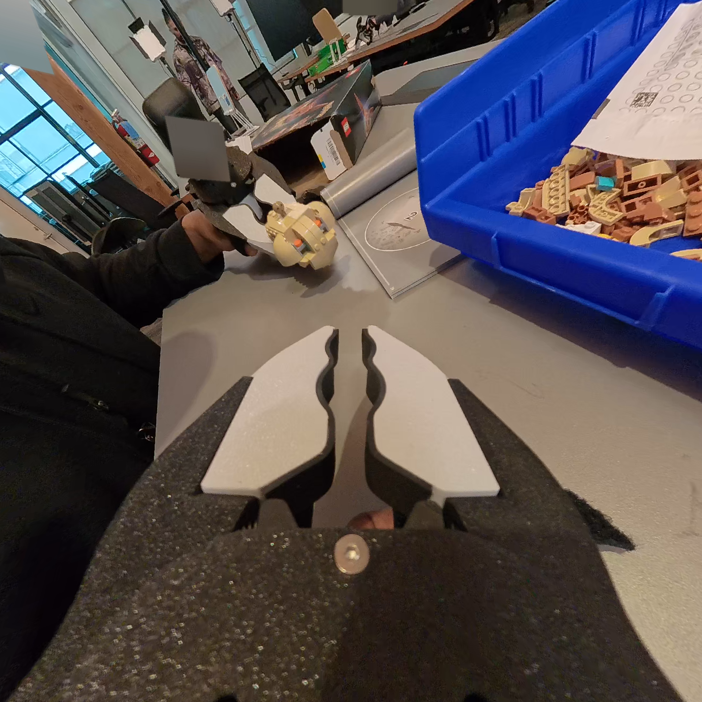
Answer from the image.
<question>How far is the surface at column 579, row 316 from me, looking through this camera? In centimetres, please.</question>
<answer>Looks like 16.7 centimetres.</answer>
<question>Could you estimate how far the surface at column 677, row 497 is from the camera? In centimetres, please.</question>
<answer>10.9 centimetres.</answer>
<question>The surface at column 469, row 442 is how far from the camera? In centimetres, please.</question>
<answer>It's 7.4 centimetres away.</answer>
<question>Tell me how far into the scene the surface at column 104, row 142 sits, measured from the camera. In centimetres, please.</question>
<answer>The depth is 223.5 centimetres.</answer>
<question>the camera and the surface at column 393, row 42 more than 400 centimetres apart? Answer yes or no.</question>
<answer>No.</answer>
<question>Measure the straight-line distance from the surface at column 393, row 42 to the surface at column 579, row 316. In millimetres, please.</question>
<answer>Somewhere around 2898 millimetres.</answer>
